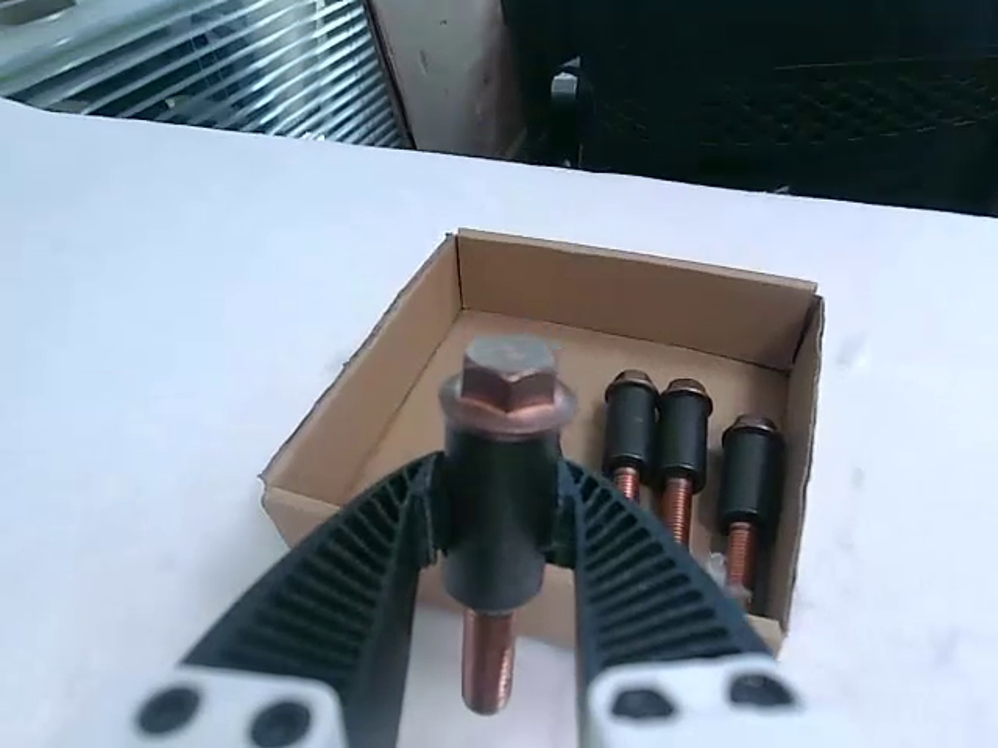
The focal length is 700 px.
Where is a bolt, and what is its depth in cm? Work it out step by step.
Location: (632, 393)
Endpoints: (605, 432), (651, 436)
Apparent span = sqrt((651 - 605)^2 + (436 - 432)^2) = 46 px
Physical span ≈ 1.8 cm
Distance = focal length * physical span / apparent span = 700 * 1.8 / 46 = 27.4 cm
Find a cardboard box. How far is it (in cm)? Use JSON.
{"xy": [736, 349], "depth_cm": 32.9}
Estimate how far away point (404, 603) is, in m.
0.106
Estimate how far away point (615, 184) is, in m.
0.476
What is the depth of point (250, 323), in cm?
36.5
